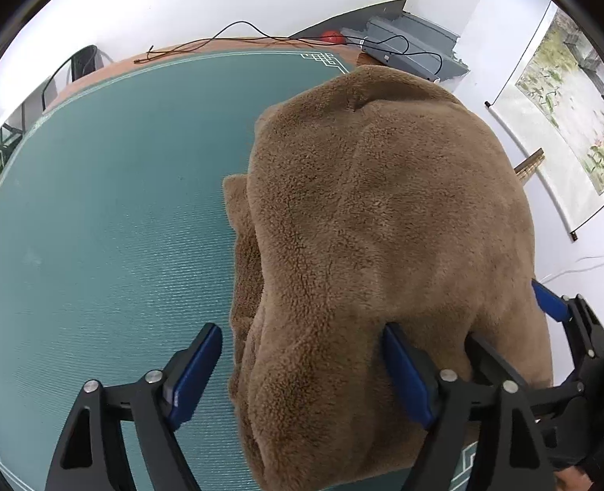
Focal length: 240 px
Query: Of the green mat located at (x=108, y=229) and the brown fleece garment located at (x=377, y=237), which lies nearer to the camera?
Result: the brown fleece garment
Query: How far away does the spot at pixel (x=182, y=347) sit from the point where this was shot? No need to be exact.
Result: 142 millimetres
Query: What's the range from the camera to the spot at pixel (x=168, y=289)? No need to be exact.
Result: 159 millimetres
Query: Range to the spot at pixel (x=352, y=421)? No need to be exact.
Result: 82 millimetres
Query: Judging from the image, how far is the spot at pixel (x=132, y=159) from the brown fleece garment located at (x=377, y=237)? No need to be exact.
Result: 275 millimetres
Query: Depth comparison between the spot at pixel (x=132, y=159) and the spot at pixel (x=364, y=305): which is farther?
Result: the spot at pixel (x=132, y=159)
